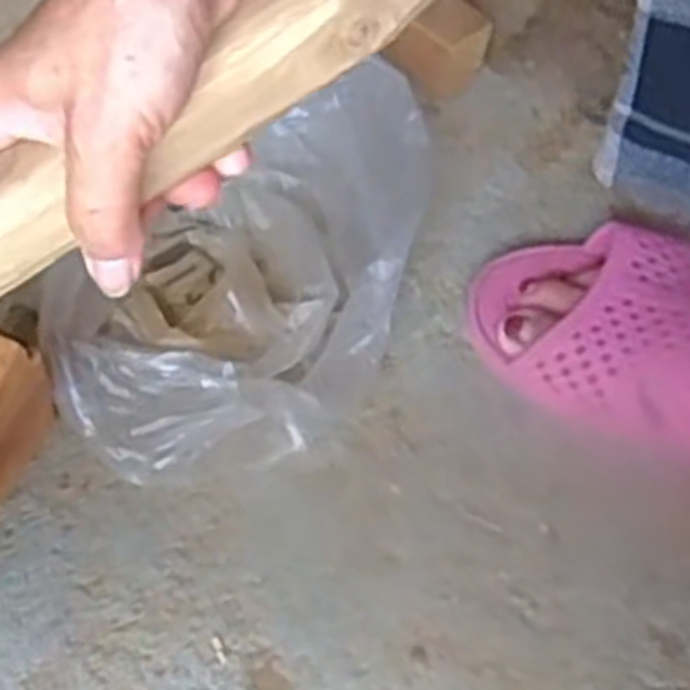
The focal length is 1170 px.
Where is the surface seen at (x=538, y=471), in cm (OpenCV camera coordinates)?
(8.9, 5.7, 56.3)

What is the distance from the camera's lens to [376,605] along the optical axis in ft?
1.718

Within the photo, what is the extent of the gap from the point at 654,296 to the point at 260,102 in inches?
10.27

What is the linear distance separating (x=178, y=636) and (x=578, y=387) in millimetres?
207

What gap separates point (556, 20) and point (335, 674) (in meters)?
0.427

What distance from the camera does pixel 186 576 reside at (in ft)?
1.691

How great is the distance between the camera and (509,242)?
0.630 m

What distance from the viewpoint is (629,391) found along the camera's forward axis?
53.7 cm

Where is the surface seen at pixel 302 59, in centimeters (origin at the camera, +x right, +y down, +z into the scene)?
(-1.3, -9.0, 36.0)

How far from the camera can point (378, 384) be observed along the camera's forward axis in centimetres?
57.1

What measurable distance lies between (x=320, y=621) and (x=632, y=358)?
17.9cm

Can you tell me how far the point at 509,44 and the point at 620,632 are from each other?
1.150ft

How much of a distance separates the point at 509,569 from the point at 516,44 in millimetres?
328

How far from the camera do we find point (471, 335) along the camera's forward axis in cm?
58.5

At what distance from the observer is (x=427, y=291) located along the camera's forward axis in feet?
1.983

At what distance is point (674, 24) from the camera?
38.9 cm

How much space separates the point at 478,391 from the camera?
0.578 meters

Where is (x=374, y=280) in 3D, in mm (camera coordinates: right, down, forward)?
(14, -32, 565)
